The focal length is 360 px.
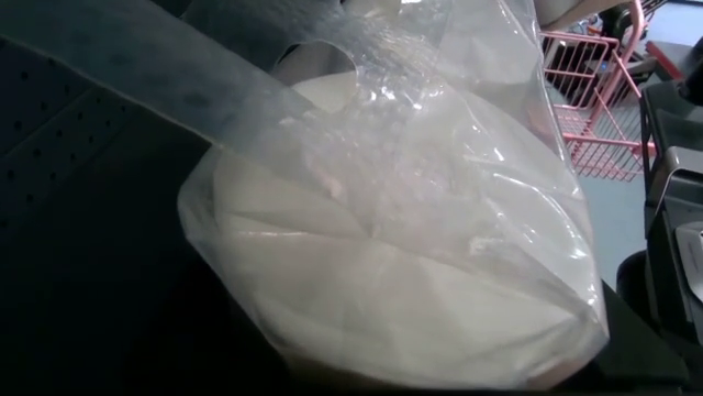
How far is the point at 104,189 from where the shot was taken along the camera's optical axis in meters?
0.32

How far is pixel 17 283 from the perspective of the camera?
255mm

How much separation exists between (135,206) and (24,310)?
10.1 cm

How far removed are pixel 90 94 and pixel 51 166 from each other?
0.246 feet

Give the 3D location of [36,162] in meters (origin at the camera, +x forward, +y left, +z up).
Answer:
(0.288, 0.248, 0.035)

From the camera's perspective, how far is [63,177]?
12.32 inches

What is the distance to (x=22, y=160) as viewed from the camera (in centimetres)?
27.7

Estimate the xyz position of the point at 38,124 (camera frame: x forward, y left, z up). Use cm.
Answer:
(28.6, 24.5, 6.4)

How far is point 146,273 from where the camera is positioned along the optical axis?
0.27 meters

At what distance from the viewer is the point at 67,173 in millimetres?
316

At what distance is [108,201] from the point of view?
0.31m

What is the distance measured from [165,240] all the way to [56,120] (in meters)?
0.14

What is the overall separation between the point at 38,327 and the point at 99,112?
197 mm

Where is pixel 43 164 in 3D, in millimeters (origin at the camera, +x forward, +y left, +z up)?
(293, 248, 34)

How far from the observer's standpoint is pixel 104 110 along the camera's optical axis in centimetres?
34.5

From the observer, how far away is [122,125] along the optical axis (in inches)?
14.43

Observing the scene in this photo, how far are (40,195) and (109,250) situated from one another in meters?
0.08

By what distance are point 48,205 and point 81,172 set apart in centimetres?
4.0
